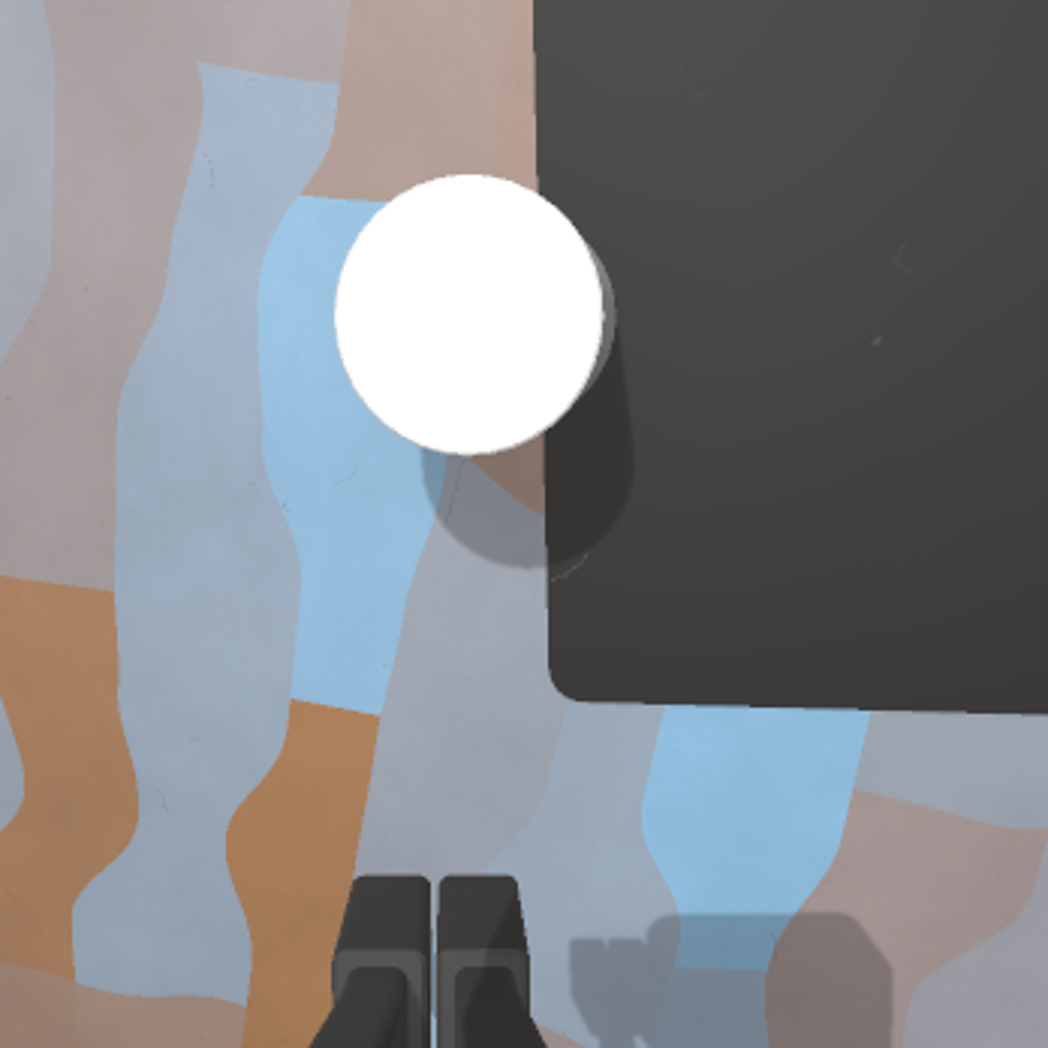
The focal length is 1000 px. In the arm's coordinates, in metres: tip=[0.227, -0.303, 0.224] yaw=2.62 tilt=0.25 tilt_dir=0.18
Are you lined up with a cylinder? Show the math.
Cylinder: at (471, 314)
Going straight down, the gripper lands at: (563, 577)
Gap right in the picture ≈ -0.014 m
Gap up in the picture ≈ 0.074 m
Picture right, in the arm's axes = (cos(yaw), sin(yaw)) = (cos(2.62), sin(2.62)) = (-0.867, 0.498)
Picture up, in the arm's axes = (-sin(yaw), cos(yaw)) = (-0.498, -0.867)
Move = gap right * picture right + gap up * picture up = -0.014 * (-0.867, 0.498) + 0.074 * (-0.498, -0.867) = (-0.025, -0.071) m
Goal = tip + move = (0.227, -0.303) + (-0.025, -0.071) = (0.202, -0.374) m
Length of the move = sqrt((-0.025)^2 + (-0.071)^2) = 0.075 m
Lined up (within 0.02 m)? 0.075 >= 0.02, so no
